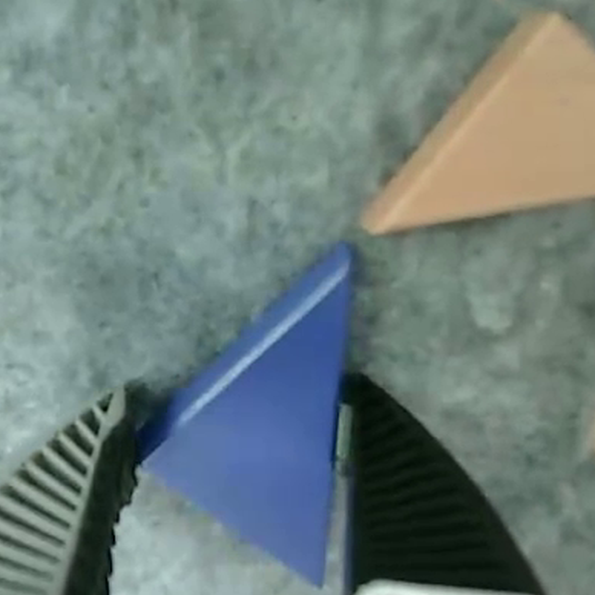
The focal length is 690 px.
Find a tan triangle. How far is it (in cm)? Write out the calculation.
Location: (548, 129)
Endpoints: (509, 37), (537, 206)
Size in the image = sqrt((537 - 509)^2 + (206 - 37)^2) = 171 px
Real size: about 2.3 cm
Depth = focal length * real size / size in the image = 690 * 2.3 / 171 = 9.3 cm
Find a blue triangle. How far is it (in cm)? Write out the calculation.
Location: (241, 440)
Endpoints: (173, 398), (336, 414)
Size in the image = sqrt((336 - 173)^2 + (414 - 398)^2) = 164 px
Real size: about 2.7 cm
Depth = focal length * real size / size in the image = 690 * 2.7 / 164 = 11.4 cm
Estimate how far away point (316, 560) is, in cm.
12.7
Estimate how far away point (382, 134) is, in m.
0.097
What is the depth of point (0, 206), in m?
0.106
